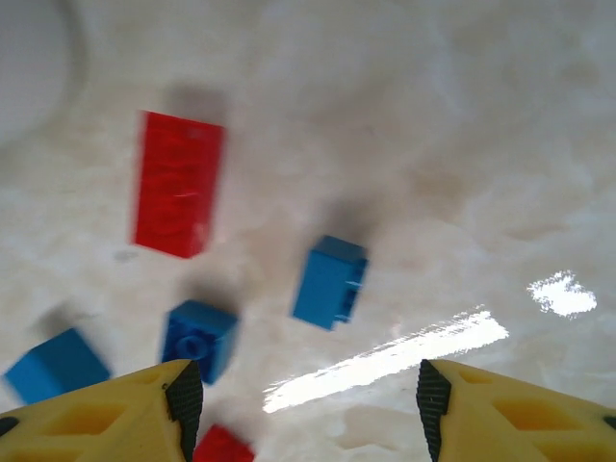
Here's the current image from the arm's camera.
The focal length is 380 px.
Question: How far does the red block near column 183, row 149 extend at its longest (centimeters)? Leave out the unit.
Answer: 6.3

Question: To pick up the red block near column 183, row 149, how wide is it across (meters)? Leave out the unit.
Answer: 0.035

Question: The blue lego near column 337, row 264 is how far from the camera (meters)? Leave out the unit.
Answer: 0.152

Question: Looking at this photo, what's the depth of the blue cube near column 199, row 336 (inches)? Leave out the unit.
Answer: 7.3

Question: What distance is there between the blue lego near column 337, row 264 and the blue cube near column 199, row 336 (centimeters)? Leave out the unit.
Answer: 8.3

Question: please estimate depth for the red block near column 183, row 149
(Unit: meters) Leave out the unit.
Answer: 0.168

